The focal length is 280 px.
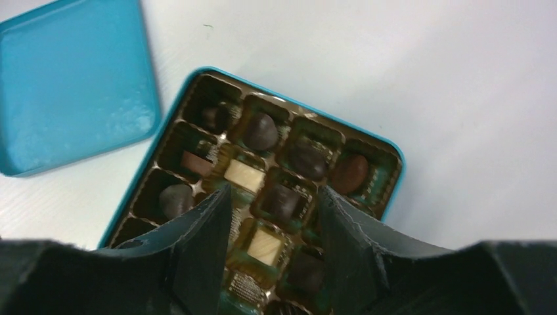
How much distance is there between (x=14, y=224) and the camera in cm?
29.2

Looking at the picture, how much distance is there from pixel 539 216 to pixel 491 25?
0.172 m

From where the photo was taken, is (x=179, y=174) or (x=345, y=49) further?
(x=345, y=49)

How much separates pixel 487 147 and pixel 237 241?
226 millimetres

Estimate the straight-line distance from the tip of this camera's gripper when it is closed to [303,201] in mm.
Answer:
77

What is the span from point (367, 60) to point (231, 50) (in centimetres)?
13.5

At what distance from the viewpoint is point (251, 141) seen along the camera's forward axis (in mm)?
240

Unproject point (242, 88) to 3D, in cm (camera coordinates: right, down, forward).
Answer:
(-2.7, -5.5, 22.4)

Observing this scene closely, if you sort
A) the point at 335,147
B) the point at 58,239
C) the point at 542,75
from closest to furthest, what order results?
the point at 335,147 < the point at 542,75 < the point at 58,239

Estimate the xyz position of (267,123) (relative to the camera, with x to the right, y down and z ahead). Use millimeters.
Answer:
(-8, -29, 236)

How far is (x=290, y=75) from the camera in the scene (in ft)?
0.907

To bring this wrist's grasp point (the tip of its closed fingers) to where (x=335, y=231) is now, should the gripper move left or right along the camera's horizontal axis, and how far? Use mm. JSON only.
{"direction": "right", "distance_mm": 23}

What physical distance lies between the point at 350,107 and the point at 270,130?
82 millimetres

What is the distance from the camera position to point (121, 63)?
0.303m

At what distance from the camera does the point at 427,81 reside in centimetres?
25.8

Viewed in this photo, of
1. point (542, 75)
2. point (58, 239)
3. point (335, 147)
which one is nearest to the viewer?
point (335, 147)

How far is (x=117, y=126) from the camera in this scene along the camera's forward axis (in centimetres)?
29.2

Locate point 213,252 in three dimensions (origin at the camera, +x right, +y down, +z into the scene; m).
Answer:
(-0.024, 0.035, 0.106)

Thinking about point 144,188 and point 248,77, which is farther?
point 248,77

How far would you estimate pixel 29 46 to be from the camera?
0.322m

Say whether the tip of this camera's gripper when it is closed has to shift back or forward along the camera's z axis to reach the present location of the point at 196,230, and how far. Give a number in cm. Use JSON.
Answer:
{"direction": "back", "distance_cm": 6.2}

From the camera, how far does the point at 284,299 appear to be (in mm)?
212

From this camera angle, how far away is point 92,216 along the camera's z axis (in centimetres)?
28.2

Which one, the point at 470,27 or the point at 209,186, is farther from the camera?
the point at 470,27

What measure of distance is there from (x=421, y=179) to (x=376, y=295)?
0.688 feet

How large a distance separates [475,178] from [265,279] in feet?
0.636

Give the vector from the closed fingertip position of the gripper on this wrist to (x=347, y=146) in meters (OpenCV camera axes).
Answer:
(0.056, -0.026, 0.069)
